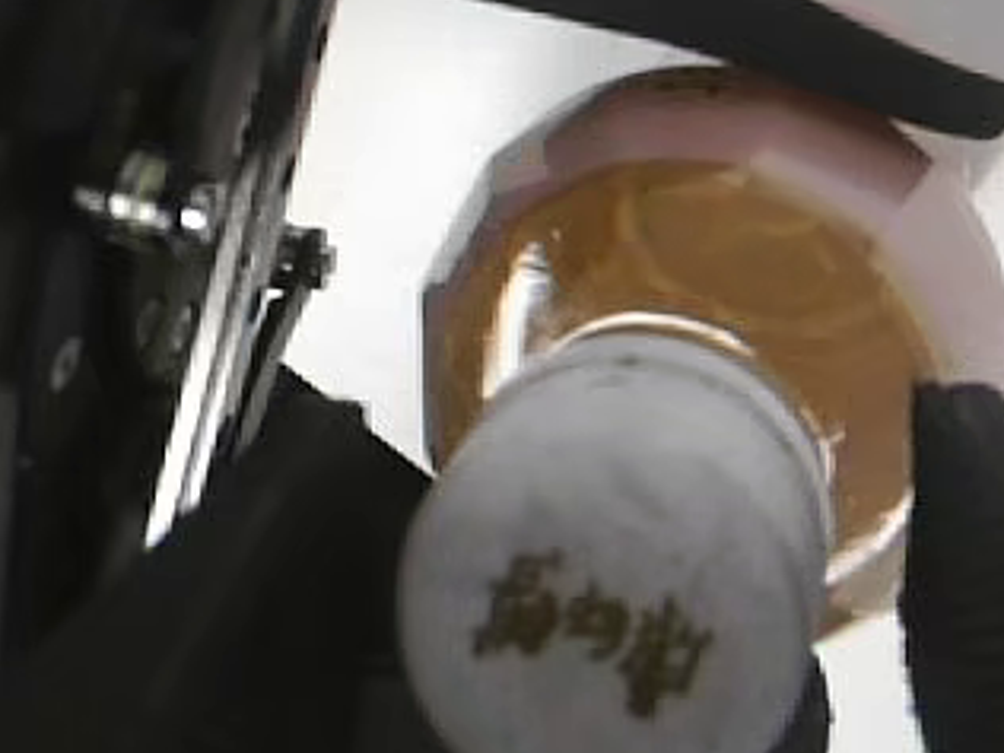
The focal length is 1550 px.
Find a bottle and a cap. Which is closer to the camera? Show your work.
Bottle: at (694, 290), depth ≈ 14.3 cm
Cap: at (617, 551), depth ≈ 10.2 cm
Comparison: 10.2 < 14.3
Closer: cap
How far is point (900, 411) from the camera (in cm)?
14.7
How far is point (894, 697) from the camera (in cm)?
34.0
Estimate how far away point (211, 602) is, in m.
0.087
